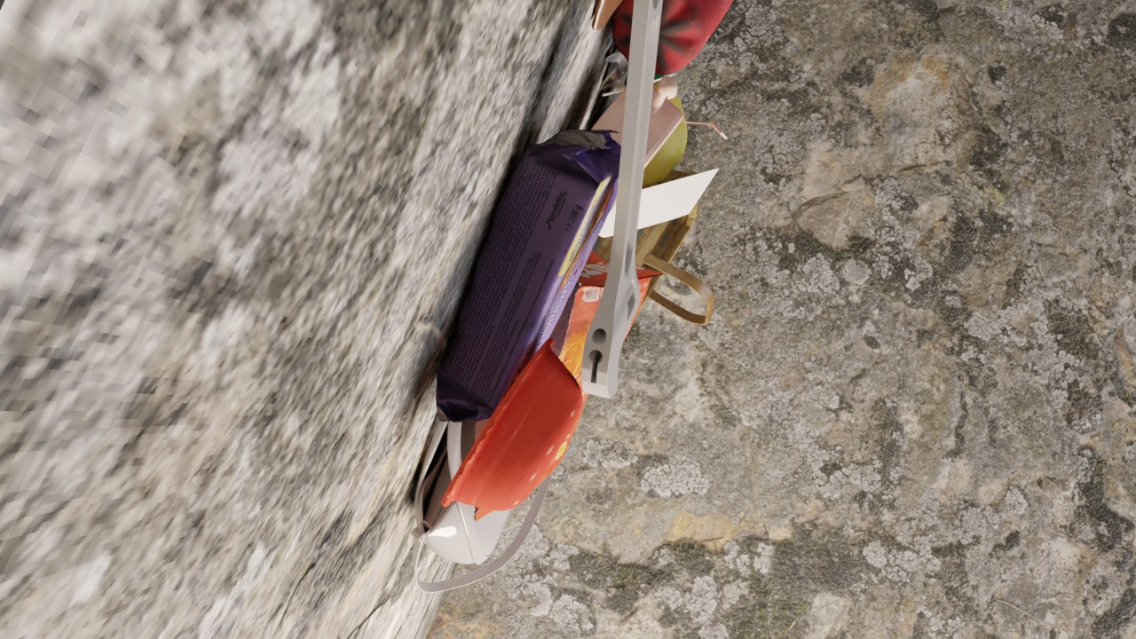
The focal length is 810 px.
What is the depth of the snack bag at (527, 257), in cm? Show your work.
Edges: (582, 130), (468, 422)
True span ≈ 20.6 cm
Span in pixels = √((582 - 468)² + (422 - 130)²) = 313 px
Distance from the camera = focal length × true span / span in pixels = 810 × 20.6 / 313 = 53.3 cm
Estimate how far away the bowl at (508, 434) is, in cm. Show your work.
Edges: (550, 342), (444, 506)
True span ≈ 12.9 cm
Span in pixels = √((550 - 444)² + (506 - 342)²) = 195 px
Distance from the camera = focal length × true span / span in pixels = 810 × 12.9 / 195 = 53.6 cm
